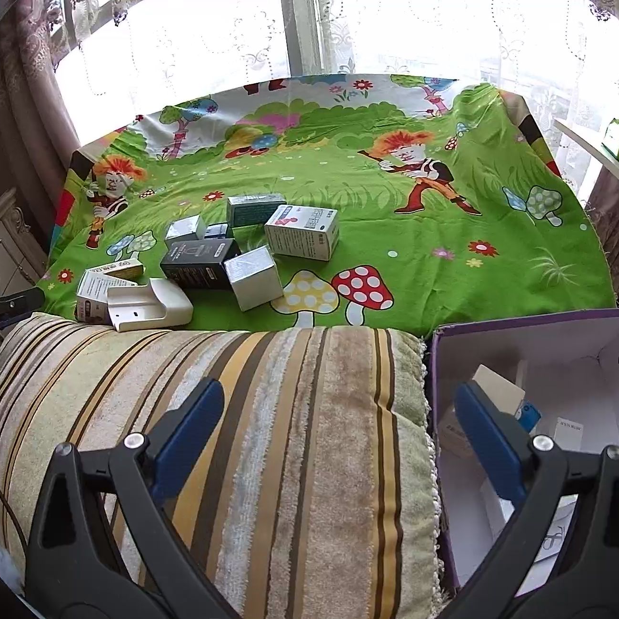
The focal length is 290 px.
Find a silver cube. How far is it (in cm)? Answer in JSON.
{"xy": [255, 278], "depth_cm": 24.9}
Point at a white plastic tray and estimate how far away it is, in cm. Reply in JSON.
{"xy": [150, 304], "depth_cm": 25.8}
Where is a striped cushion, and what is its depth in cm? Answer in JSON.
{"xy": [264, 429], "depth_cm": 12.5}
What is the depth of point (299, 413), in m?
0.14
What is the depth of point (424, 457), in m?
0.14
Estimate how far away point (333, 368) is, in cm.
16.2
